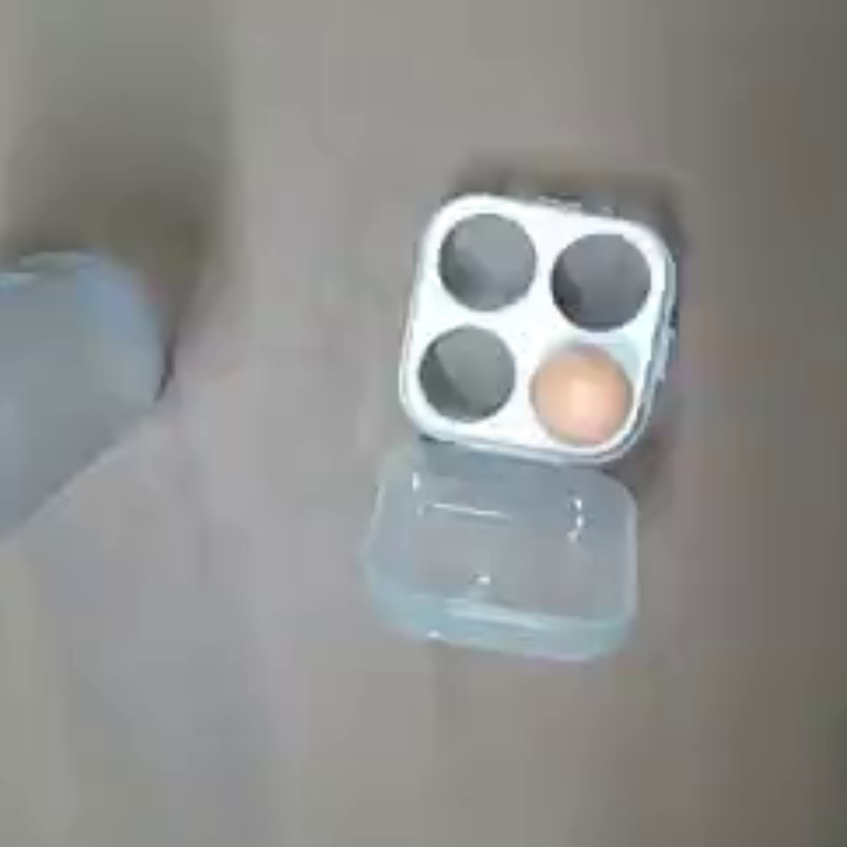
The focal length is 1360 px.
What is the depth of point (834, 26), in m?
0.554
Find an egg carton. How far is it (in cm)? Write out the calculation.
Pixel: (526, 281)
Endpoints: (409, 305), (668, 351)
Size in pixels = sqrt((668 - 409)**2 + (351 - 305)**2) = 263 px
True size ~ 10.8 cm
Depth = focal length * true size / size in pixels = 1360 * 10.8 / 263 = 55.8 cm
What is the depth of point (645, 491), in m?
0.605
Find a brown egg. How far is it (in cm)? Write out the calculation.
Pixel: (579, 393)
Endpoints: (546, 360), (617, 432)
Size in pixels = sqrt((617 - 546)**2 + (432 - 360)**2) = 101 px
True size ~ 4.1 cm
Depth = focal length * true size / size in pixels = 1360 * 4.1 / 101 = 55.2 cm
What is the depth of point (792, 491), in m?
0.601
